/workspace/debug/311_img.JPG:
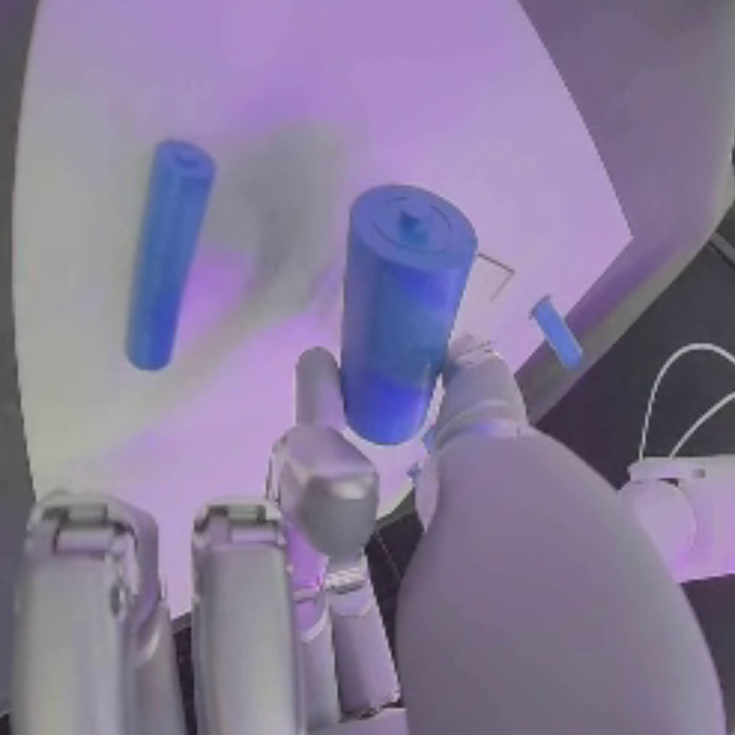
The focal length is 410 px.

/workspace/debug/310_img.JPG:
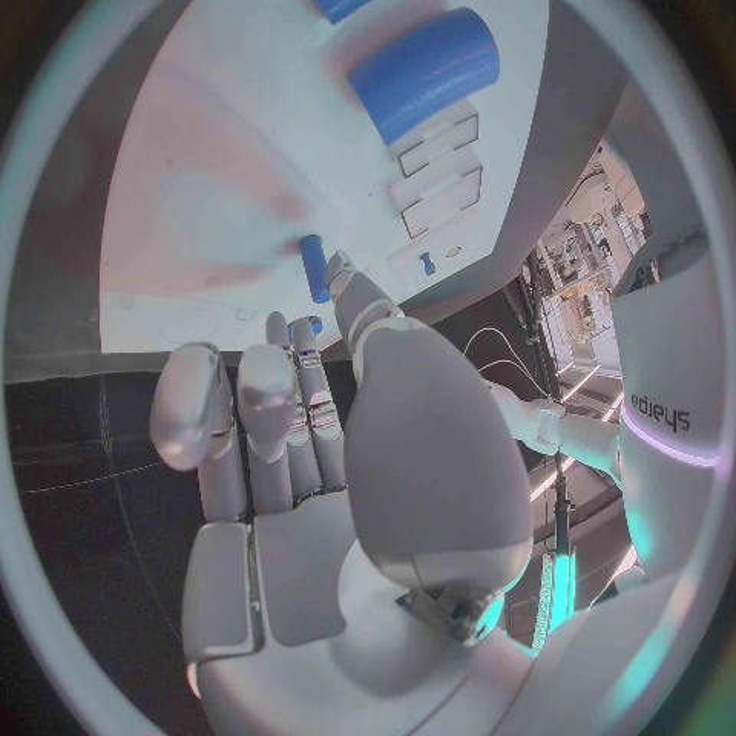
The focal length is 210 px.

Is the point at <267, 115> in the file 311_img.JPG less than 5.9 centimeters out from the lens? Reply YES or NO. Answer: NO
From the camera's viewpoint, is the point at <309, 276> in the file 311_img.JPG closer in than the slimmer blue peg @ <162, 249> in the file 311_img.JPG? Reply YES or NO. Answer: NO
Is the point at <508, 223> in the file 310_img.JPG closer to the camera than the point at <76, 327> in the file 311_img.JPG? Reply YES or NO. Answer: NO
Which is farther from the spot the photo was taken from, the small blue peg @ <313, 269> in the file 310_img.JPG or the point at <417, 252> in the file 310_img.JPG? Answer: The point at <417, 252> in the file 310_img.JPG
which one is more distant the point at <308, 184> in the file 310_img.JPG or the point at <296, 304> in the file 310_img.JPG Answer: The point at <296, 304> in the file 310_img.JPG
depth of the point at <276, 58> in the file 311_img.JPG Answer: About 9 centimeters
